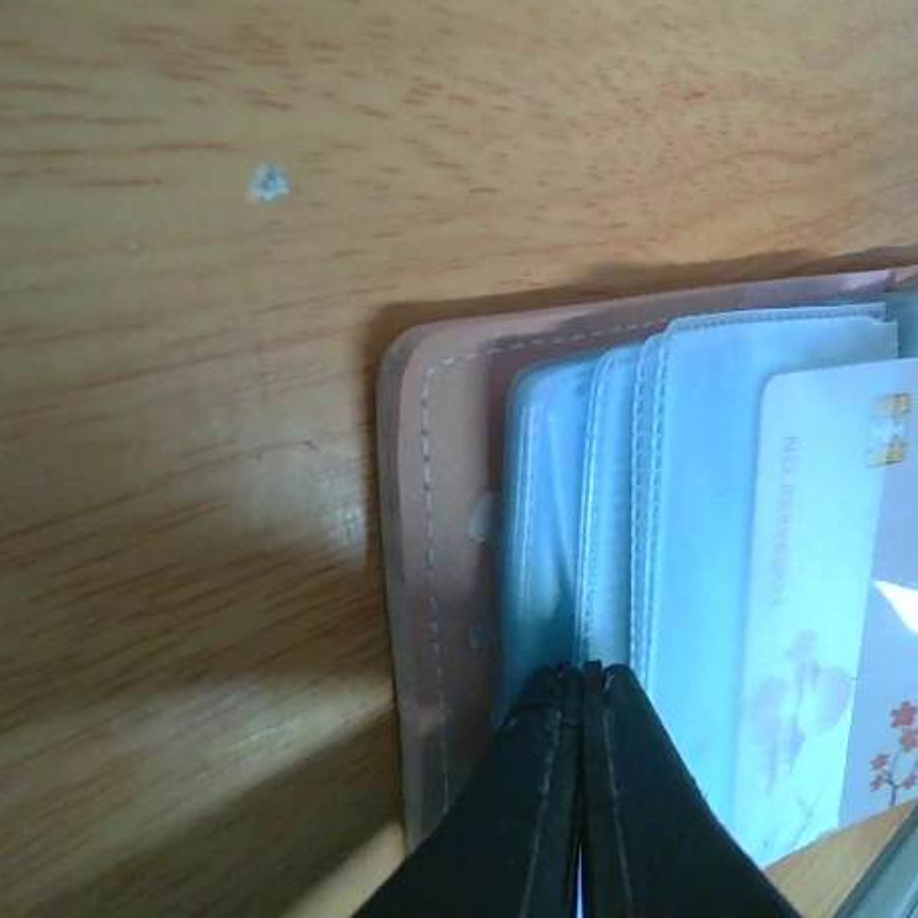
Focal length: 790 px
**Question:** How far apart are the jaw tips and the pale credit card @ [872, 580]?
(1) 3.0 centimeters (2) 12.1 centimeters (3) 6.1 centimeters
**Answer:** (3)

